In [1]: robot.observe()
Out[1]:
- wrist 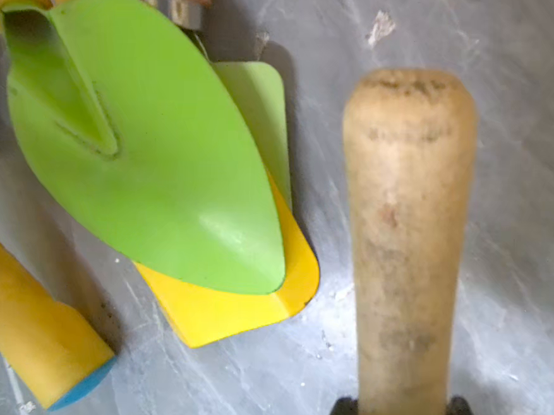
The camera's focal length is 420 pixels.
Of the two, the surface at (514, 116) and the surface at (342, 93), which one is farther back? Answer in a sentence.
My answer is the surface at (342, 93).
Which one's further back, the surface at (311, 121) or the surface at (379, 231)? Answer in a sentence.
The surface at (311, 121) lies farther out.
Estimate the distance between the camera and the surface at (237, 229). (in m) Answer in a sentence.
It's roughly 0.145 metres from the lens.
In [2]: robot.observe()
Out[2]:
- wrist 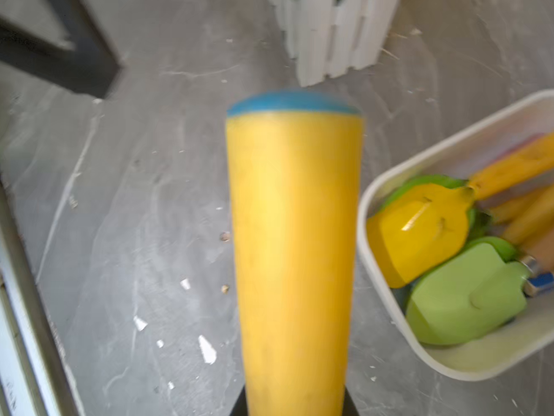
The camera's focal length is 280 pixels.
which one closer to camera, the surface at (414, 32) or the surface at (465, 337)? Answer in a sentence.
The surface at (465, 337) is in front.
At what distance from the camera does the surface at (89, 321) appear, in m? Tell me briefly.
Depth: 0.284 metres.
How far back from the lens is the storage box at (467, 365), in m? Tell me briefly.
Approximately 0.211 metres.
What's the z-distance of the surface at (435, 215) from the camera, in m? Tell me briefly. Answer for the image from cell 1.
0.061 metres, roughly.
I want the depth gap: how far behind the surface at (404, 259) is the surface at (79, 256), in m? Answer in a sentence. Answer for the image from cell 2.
The surface at (79, 256) sits 0.056 metres further back.
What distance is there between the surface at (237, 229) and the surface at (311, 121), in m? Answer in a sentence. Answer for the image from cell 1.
It comes to 0.042 metres.
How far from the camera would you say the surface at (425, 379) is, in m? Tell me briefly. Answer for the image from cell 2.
Estimated at 0.256 metres.
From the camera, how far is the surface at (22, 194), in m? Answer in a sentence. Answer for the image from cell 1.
It's roughly 0.215 metres from the lens.
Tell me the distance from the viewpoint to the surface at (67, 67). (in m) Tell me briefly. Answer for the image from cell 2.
Depth: 0.105 metres.
